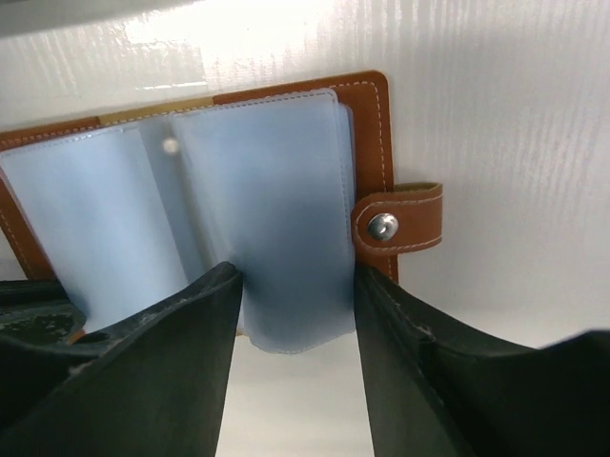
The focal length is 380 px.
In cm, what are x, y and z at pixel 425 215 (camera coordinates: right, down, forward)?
(4.1, -0.3, 12.5)

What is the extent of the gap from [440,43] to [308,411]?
0.572 feet

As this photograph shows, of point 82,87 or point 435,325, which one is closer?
point 435,325

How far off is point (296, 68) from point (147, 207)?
0.072 metres

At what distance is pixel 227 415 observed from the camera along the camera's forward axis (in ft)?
0.642

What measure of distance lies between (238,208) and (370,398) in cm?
7.1

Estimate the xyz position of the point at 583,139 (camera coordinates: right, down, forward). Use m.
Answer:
(0.097, -0.030, 0.127)

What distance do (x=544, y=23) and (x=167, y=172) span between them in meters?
0.131

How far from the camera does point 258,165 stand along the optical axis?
11.6 cm

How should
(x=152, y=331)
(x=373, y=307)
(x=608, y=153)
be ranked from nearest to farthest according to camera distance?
1. (x=152, y=331)
2. (x=373, y=307)
3. (x=608, y=153)

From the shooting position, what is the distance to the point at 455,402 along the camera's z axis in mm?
55

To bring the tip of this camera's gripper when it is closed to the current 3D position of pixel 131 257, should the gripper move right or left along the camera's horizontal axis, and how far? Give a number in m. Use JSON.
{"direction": "left", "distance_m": 0.062}

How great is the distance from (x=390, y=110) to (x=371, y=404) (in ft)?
0.311

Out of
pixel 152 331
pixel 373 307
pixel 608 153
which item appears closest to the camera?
pixel 152 331

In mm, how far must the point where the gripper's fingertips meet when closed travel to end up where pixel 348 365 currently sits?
58

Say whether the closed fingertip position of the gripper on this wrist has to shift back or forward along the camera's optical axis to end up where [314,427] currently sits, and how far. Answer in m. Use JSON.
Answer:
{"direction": "forward", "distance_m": 0.045}

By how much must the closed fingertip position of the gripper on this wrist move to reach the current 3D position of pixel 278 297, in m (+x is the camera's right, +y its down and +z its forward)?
(-0.006, 0.007, -0.015)

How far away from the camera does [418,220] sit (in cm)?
12.6

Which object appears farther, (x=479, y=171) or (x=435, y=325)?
(x=479, y=171)

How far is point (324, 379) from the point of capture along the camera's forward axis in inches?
7.09

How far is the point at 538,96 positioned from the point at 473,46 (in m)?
0.028

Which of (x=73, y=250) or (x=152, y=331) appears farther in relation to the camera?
(x=73, y=250)

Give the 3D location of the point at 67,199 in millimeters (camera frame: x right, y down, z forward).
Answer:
(-84, -9, 133)

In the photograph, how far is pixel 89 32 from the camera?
0.127 m

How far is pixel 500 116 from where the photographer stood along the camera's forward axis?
0.415ft

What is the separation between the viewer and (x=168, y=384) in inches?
2.69

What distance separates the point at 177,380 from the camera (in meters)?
0.074
